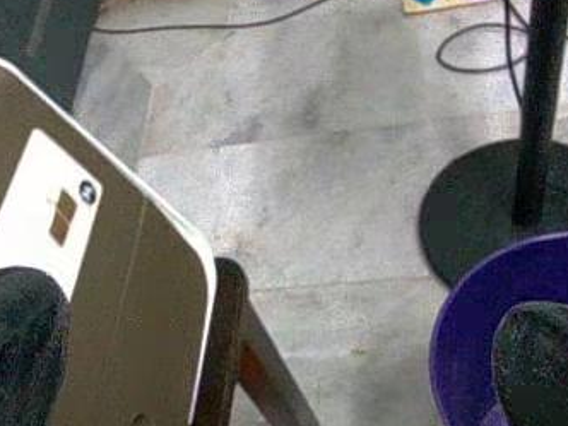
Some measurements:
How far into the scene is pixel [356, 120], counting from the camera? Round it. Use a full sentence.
Measured from the camera, pixel [356, 120] is 116 cm away.
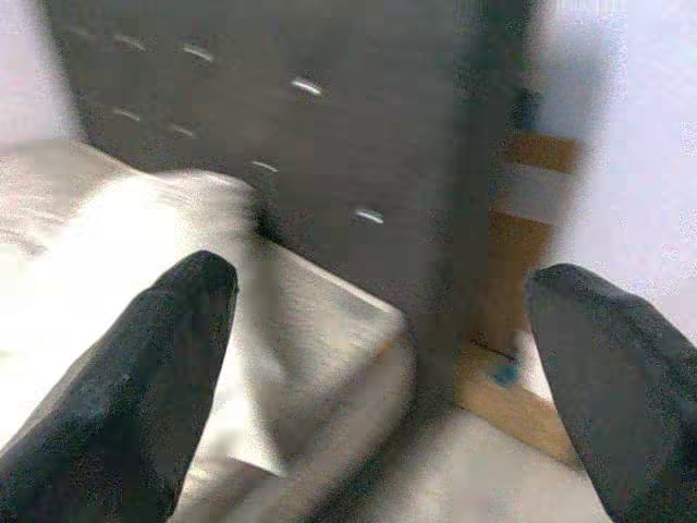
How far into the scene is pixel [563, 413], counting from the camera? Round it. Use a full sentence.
Measured from the camera, pixel [563, 413] is 9 cm away.
